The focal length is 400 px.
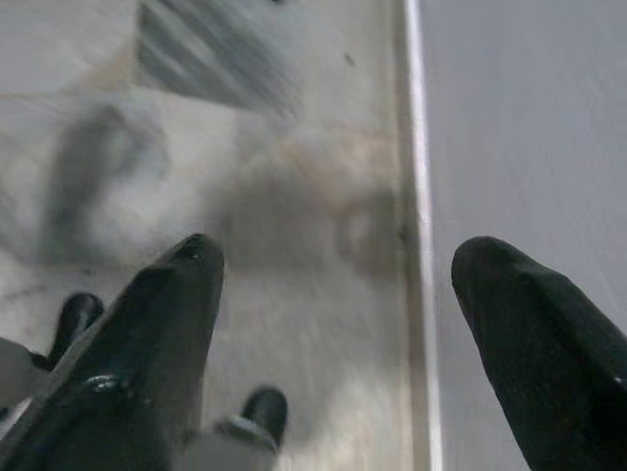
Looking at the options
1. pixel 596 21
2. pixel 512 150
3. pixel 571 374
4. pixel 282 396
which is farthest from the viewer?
pixel 282 396

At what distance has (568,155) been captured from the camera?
29.8cm

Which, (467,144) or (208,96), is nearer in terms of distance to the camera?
(467,144)

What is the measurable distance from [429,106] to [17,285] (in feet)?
2.361

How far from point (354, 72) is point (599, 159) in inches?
22.82

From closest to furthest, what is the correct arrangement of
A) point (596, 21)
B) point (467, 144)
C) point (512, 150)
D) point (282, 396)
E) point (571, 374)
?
point (571, 374), point (596, 21), point (512, 150), point (467, 144), point (282, 396)

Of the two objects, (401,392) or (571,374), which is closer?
(571,374)

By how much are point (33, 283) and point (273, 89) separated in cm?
52.8

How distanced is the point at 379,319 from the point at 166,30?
675mm

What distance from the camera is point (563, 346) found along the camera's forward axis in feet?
0.205

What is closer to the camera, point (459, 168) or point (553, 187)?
point (553, 187)

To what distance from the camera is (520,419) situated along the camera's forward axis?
7.3 centimetres

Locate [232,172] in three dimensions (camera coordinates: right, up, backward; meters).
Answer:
(-0.140, 0.102, -0.708)

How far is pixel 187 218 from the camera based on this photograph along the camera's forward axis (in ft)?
2.251

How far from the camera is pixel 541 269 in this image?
77 millimetres

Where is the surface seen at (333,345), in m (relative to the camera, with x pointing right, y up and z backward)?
(0.035, -0.188, -0.647)

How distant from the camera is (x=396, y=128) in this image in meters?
0.745

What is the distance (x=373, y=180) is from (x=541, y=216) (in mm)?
401

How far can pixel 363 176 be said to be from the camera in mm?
718

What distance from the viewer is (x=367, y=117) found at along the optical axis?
74.9 centimetres

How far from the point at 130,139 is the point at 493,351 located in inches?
29.84

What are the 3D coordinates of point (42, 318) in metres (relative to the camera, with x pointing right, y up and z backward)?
(-0.429, -0.141, -0.634)

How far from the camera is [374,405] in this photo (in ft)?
2.067
